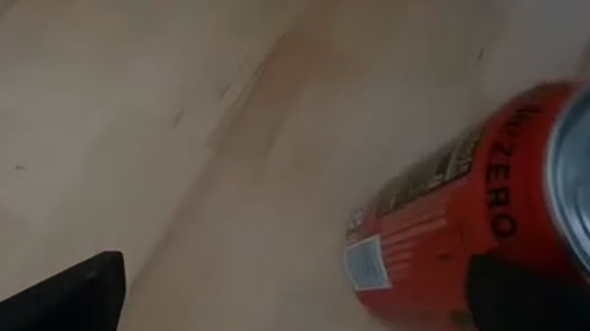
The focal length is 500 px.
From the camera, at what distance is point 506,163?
11.0 centimetres

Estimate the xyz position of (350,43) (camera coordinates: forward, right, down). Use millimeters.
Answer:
(243, 26, -58)

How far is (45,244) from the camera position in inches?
7.44

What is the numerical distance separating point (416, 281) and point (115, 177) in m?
0.128

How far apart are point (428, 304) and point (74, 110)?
0.161 m

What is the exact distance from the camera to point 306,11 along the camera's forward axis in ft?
0.799

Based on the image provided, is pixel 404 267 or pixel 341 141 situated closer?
pixel 404 267

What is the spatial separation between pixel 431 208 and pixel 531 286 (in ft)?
0.150

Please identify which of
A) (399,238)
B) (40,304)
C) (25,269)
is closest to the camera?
(40,304)

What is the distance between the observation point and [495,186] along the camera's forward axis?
11.1cm

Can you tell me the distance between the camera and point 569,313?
0.080m

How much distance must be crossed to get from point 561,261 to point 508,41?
18.9 cm

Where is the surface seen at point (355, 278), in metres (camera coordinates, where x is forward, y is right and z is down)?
(0.198, 0.024, 0.045)

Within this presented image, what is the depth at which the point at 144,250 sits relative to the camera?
196 mm

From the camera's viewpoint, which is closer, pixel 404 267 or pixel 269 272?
pixel 404 267

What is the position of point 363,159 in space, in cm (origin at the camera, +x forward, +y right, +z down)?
(22.7, 3.0, -0.2)

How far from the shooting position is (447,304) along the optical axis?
0.446ft

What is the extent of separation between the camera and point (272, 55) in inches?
9.17

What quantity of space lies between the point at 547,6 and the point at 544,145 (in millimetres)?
203

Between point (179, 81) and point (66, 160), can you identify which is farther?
point (179, 81)

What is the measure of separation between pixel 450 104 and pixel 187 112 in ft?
0.406

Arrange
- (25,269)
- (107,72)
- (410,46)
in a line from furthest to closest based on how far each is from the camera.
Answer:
(410,46)
(107,72)
(25,269)

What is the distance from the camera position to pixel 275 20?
0.784 feet
